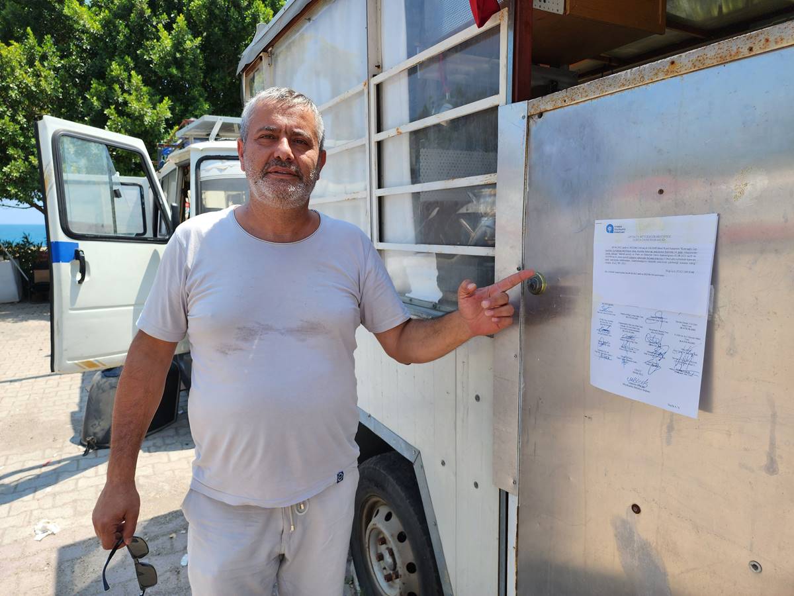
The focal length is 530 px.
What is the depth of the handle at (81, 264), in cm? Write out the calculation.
Edges: (78, 248), (82, 283)
Real size ≈ 18.9 cm
Apparent size = √((82 - 78)² + (283 - 248)²) = 35 px
Depth = focal length × real size / apparent size = 530 × 18.9 / 35 = 286.2 cm
